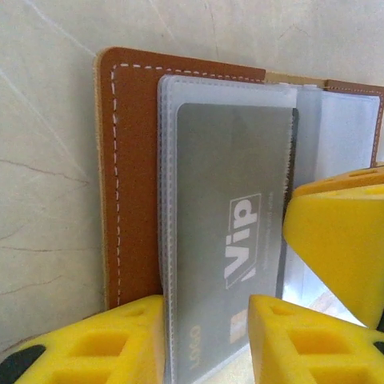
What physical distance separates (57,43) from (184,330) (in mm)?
88

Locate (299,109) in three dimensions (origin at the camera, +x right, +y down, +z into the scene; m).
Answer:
(0.043, -0.033, 0.122)

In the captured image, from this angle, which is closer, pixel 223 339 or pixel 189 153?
pixel 189 153

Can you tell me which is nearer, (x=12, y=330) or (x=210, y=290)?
(x=12, y=330)

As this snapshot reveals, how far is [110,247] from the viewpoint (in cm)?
8.2

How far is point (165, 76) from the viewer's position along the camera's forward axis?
82mm

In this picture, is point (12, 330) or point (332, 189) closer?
point (12, 330)

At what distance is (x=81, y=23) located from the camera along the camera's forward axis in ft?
0.228

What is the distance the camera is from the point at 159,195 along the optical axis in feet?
0.289

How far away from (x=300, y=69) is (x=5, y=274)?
0.119m

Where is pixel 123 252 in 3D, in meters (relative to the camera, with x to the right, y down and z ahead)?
(-0.018, 0.016, 0.085)

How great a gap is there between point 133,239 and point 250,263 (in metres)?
0.051

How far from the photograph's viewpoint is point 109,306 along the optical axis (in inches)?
3.35

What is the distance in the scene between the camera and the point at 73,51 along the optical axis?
0.070 meters

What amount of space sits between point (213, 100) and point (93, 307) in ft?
0.220

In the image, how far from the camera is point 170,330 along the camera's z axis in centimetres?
9.9

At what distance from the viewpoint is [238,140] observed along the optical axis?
0.333ft

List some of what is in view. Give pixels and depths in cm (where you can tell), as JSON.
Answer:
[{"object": "grey card", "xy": [230, 200], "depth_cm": 10.4}, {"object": "clear sleeve", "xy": [226, 94]}]
